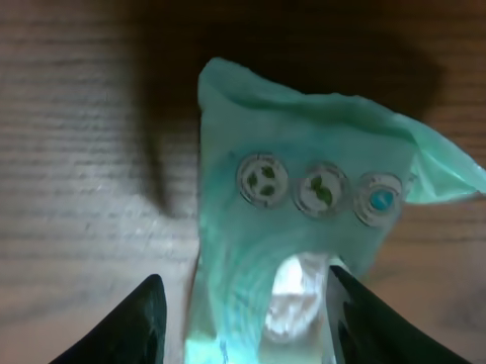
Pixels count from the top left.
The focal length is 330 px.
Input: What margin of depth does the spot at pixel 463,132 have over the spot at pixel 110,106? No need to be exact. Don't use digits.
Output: Two centimetres.
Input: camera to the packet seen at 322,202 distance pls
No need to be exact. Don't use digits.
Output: Nine centimetres.
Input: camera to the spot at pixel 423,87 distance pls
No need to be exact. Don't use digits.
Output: Eleven centimetres.
